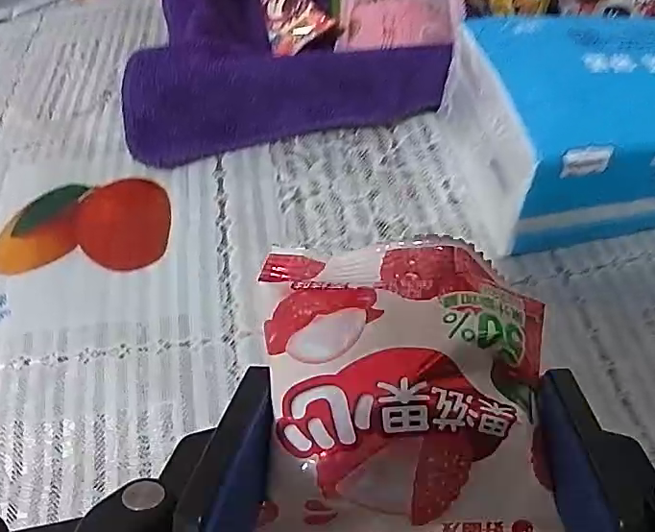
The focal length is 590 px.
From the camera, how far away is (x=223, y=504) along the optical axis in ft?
0.267

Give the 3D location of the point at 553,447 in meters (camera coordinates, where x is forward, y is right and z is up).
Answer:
(0.099, 0.041, -0.034)

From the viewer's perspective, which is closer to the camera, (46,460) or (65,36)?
(46,460)

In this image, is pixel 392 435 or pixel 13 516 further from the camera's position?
pixel 13 516

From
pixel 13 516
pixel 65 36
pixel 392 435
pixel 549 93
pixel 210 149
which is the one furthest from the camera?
pixel 65 36

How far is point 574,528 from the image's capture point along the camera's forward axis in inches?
3.33

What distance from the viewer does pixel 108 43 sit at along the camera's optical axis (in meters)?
0.323

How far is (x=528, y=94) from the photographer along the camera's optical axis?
18.8cm

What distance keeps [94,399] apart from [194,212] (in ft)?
0.286

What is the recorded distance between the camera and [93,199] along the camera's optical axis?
24.4 cm

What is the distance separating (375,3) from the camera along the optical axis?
10.92 inches

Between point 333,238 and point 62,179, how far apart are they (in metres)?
0.131

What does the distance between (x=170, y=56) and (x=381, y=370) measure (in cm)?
19.3

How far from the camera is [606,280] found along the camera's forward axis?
0.687 feet

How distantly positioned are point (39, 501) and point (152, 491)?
11.5 cm

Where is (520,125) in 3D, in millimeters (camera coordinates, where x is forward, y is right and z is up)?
(182, 62, 46)

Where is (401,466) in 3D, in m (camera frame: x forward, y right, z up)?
(0.099, 0.012, -0.035)

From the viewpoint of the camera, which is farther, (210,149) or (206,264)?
(210,149)

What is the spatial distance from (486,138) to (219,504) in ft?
0.568

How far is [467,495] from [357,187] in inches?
6.39

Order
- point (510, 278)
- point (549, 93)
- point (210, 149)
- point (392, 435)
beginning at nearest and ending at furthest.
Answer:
point (392, 435)
point (549, 93)
point (510, 278)
point (210, 149)

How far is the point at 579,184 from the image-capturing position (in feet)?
0.610

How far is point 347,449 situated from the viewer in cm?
10.0
